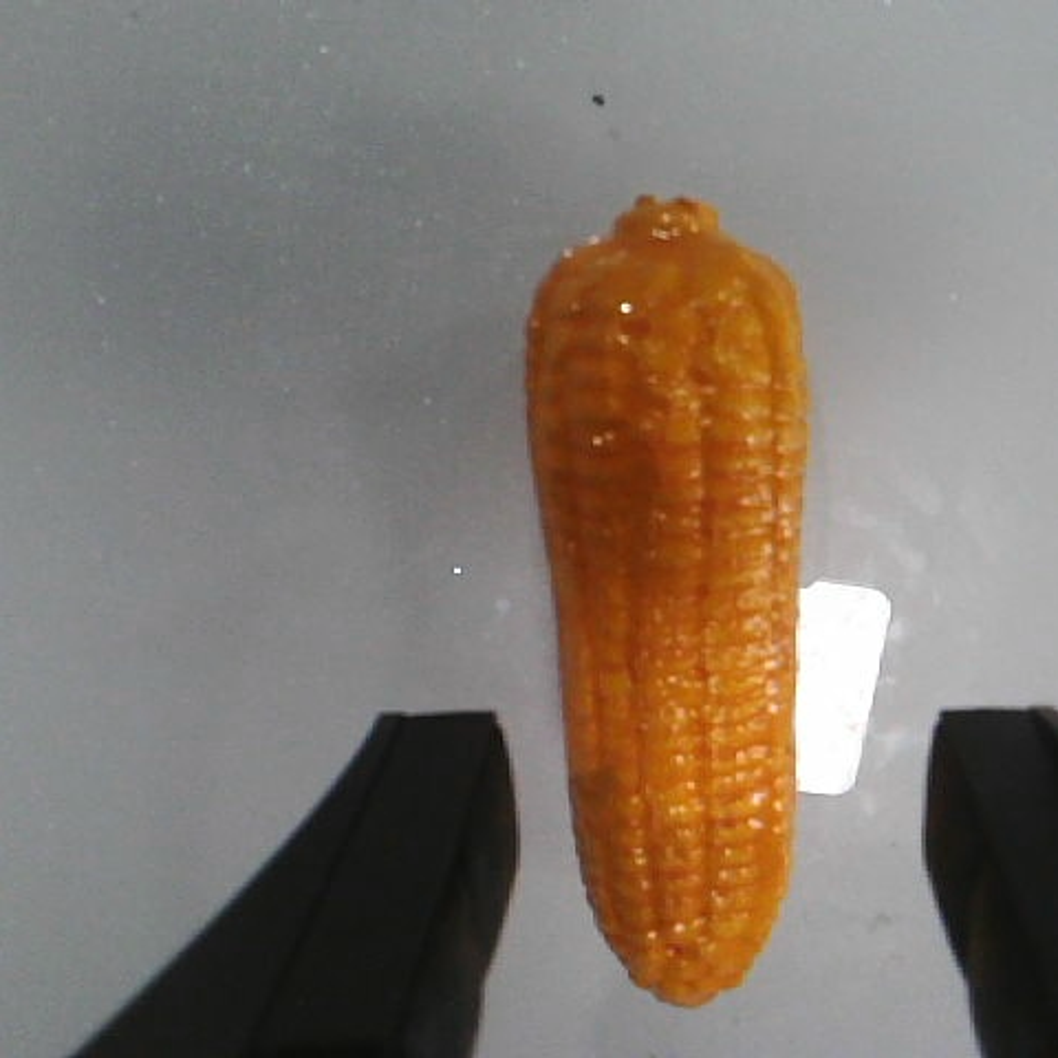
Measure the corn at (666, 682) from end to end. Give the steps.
Real size ≈ 13.2 cm
Opposite edges: (666, 203), (666, 999)
Apparent size = 999 - 203 = 796 px
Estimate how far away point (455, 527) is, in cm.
19.6
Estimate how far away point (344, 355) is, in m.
0.189
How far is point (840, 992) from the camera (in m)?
0.221
